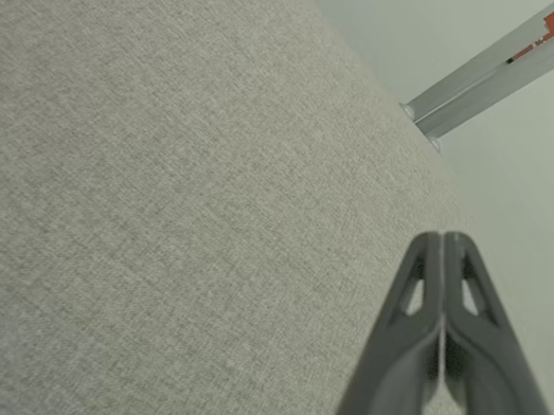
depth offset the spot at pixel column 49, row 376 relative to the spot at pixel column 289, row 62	-0.16 m
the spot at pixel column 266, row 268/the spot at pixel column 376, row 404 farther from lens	The spot at pixel column 266, row 268
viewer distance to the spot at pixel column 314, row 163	0.29 m
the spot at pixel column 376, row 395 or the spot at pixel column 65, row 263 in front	The spot at pixel column 376, row 395
